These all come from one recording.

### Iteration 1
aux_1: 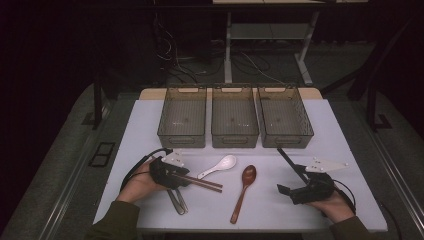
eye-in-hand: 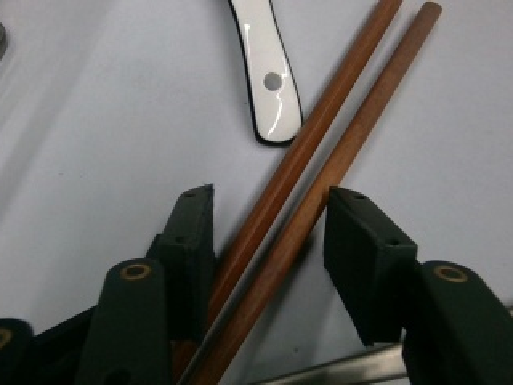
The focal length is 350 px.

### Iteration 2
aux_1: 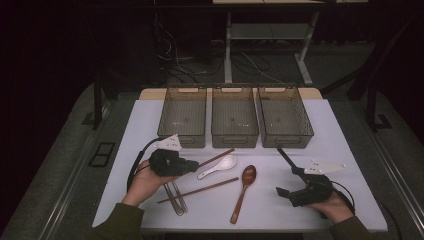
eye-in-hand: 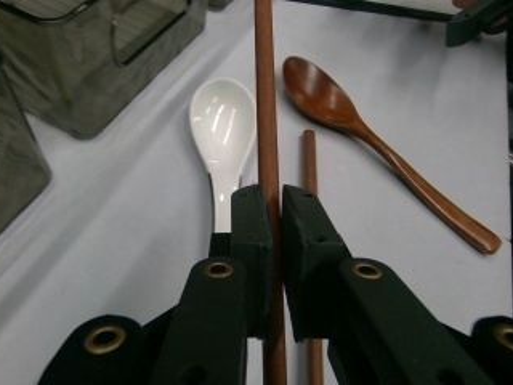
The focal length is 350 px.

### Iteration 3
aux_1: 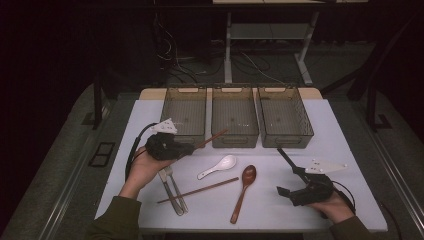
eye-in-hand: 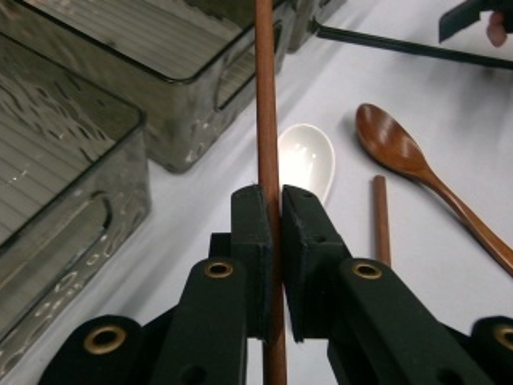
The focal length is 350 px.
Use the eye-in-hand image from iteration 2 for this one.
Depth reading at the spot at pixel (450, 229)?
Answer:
222 mm
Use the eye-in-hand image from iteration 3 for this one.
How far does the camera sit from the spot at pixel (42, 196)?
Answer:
200 mm
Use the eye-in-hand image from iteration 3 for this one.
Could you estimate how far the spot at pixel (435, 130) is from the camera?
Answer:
300 mm
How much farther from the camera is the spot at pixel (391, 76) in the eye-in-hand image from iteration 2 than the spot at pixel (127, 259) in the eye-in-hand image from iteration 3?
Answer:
107 mm
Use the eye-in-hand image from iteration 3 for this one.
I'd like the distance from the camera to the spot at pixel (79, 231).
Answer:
153 mm
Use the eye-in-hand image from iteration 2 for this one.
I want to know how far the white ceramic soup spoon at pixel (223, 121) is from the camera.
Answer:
212 mm
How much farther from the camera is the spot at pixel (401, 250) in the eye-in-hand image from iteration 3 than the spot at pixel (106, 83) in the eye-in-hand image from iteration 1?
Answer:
100 mm
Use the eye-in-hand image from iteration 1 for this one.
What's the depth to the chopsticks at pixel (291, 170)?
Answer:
114 mm
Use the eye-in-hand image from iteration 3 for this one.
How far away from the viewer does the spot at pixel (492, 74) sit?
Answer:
364 mm
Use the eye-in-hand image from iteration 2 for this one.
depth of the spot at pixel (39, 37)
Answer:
143 mm
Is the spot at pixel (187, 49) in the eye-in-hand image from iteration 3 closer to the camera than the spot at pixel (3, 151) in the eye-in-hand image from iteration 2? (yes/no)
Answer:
no
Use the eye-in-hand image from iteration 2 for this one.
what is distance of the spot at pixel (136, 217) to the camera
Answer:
183 mm
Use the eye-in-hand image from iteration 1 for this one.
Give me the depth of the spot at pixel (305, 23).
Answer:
141 mm
